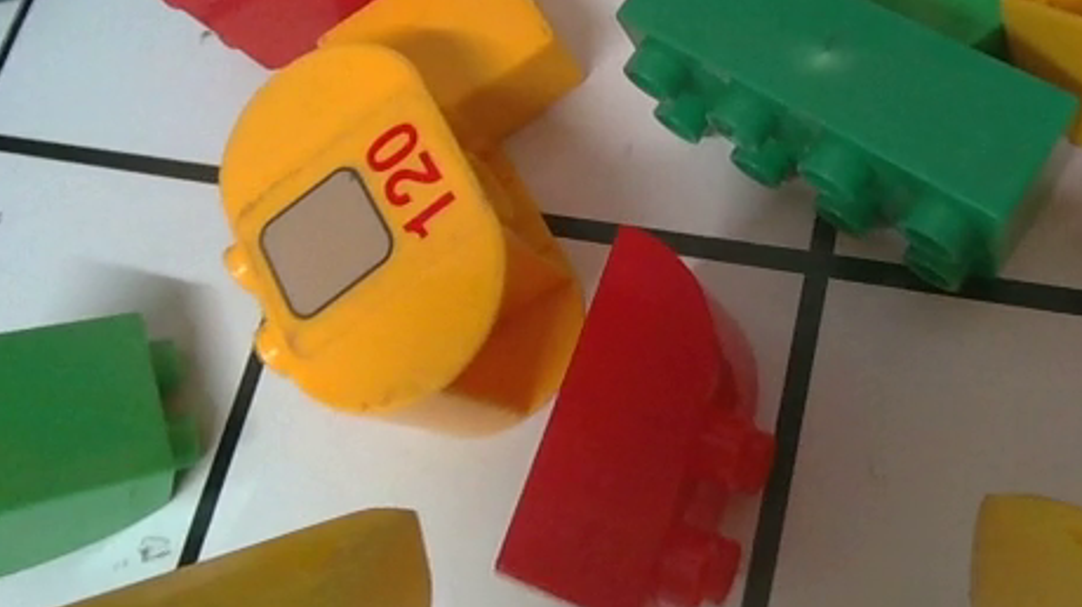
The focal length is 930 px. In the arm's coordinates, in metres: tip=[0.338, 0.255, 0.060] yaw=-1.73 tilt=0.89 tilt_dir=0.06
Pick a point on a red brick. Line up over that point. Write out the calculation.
Red brick: pixel (626, 422)
Spot straight below the gripper: (781, 567)
Error right in the picture: about -0.013 m
Error up in the picture: about 0.016 m
Picture right, in the arm's axes = (cos(yaw), sin(yaw)) = (cos(-1.73), sin(-1.73)) = (-0.159, -0.987)
Picture up, in the arm's axes = (-sin(yaw), cos(yaw)) = (0.987, -0.159)
Move = error right * picture right + error up * picture up = -0.013 * (-0.159, -0.987) + 0.016 * (0.987, -0.159) = (0.018, 0.010) m
Target = tip + move = (0.338, 0.255) + (0.018, 0.010) = (0.356, 0.265) m
Distance to move = sqrt(0.018^2 + 0.010^2) = 0.021 m
Lined up already (within 0.02 m)? 0.021 >= 0.02, so no
